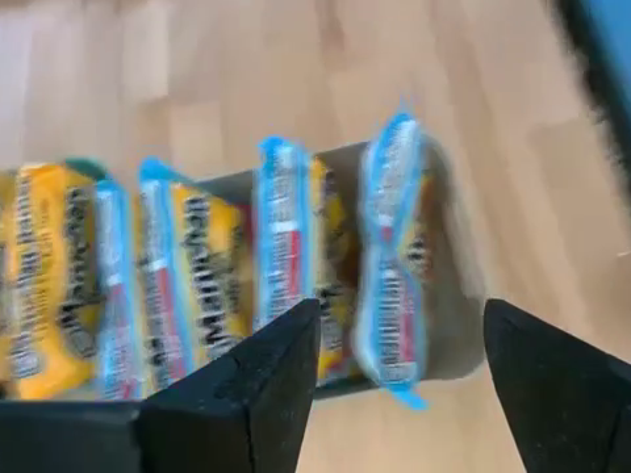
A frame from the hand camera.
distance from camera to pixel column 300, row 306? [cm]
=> About 10.1cm.
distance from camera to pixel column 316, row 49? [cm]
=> About 36.7cm.
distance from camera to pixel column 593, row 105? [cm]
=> About 30.0cm.
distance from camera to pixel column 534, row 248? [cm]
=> About 28.3cm.
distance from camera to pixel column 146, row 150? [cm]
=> About 38.0cm.
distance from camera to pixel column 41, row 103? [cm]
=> About 42.0cm.
